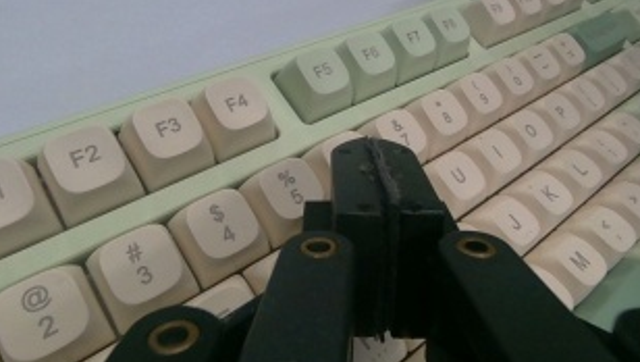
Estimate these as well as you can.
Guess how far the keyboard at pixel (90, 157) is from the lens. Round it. Close to 10 centimeters.
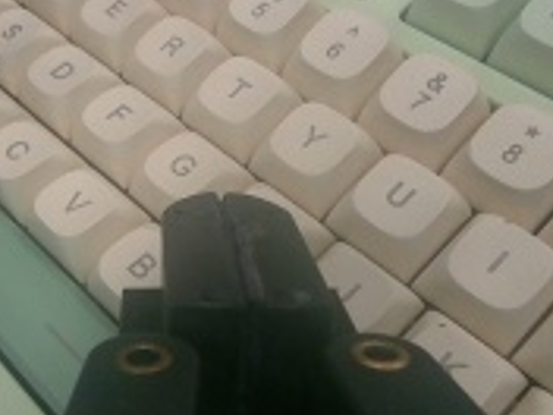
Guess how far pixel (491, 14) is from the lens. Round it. Close to 14 centimeters.
